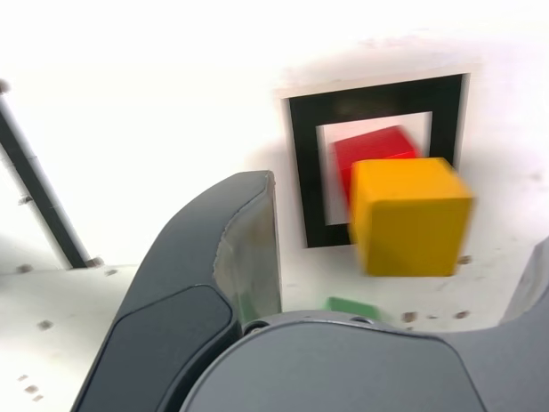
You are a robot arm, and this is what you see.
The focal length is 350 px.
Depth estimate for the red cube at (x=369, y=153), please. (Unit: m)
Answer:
Around 0.180 meters.
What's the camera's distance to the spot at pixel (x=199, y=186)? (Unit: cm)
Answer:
Around 22.9 centimeters.
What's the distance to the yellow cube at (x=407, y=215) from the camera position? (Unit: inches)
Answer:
Around 5.3 inches.
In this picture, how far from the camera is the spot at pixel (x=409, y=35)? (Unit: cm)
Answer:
Around 17.7 centimeters.
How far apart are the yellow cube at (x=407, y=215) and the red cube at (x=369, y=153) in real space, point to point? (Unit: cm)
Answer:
Around 5.6 centimeters.
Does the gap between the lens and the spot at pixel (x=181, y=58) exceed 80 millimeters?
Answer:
Yep.
